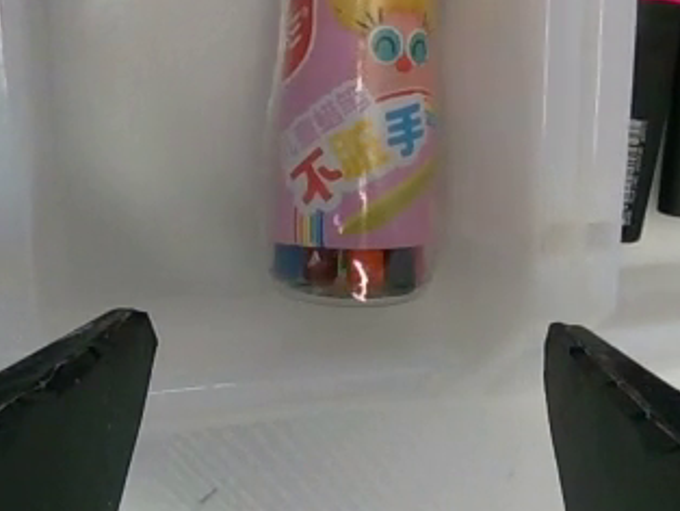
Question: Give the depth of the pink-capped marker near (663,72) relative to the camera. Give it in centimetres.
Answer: 25 cm

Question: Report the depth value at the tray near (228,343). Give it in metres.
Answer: 0.22 m

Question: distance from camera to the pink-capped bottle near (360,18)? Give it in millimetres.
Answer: 195 mm

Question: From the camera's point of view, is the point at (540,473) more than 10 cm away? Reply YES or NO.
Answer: YES

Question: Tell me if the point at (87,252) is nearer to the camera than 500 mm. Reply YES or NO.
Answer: YES

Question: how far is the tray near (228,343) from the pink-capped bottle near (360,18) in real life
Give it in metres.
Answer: 0.09 m

